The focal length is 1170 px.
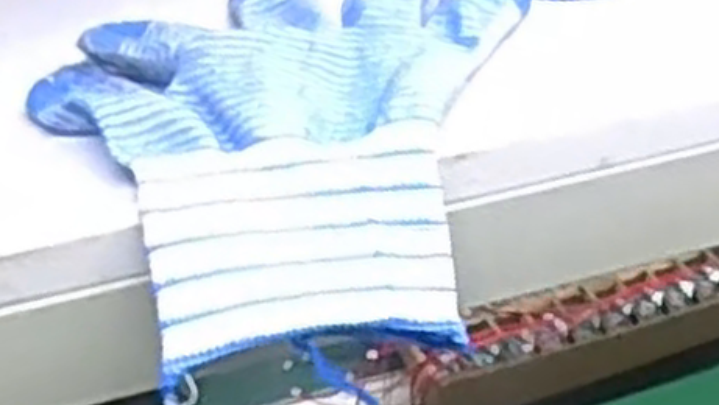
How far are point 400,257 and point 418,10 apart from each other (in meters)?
0.100

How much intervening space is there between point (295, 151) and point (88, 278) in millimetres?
62

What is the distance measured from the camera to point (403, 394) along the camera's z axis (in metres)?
0.925

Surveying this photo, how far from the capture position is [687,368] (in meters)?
0.940

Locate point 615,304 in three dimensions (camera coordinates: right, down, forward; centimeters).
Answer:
(20.7, 8.3, 93.0)

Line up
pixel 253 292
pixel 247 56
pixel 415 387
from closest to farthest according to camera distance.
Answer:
pixel 253 292
pixel 247 56
pixel 415 387

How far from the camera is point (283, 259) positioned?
300 mm

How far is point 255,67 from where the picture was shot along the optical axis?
1.113ft

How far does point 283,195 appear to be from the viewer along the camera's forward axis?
0.306 meters

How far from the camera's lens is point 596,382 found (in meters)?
0.925

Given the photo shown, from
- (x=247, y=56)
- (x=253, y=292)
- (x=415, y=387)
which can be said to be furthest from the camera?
(x=415, y=387)

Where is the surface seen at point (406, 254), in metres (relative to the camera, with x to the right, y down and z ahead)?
(0.012, 0.014, 0.302)

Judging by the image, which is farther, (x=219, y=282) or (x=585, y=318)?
(x=585, y=318)

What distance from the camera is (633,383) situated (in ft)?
3.070

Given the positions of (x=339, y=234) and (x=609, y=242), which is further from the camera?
(x=609, y=242)

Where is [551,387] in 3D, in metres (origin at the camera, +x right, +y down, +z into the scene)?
(0.152, 0.147, 0.914)

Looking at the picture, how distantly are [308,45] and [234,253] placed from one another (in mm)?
80

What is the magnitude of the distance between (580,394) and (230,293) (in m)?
0.680

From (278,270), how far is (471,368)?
616mm

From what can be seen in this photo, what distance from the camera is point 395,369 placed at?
0.931 metres

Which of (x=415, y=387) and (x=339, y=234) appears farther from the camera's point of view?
(x=415, y=387)

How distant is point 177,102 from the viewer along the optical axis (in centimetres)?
33.2

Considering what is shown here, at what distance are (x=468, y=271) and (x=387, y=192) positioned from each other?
2.81 inches
